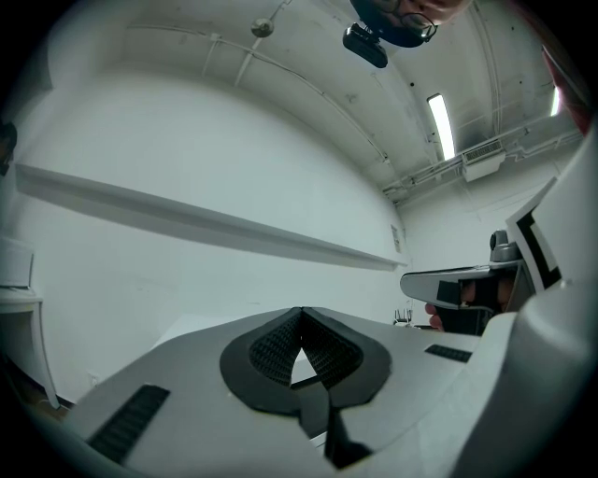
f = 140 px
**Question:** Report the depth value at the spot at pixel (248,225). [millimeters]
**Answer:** Roughly 871 millimeters.

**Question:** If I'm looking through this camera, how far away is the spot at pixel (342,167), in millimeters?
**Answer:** Depth: 1787 millimeters.

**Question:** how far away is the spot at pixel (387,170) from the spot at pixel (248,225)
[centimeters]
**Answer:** Best guess: 261.3 centimeters.

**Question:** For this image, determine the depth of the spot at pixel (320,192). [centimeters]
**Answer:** Somewhere near 131.8 centimeters.

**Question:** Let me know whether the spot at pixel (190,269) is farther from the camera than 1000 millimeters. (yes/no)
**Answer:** No

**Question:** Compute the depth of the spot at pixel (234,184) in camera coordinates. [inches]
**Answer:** About 32.1 inches from the camera.

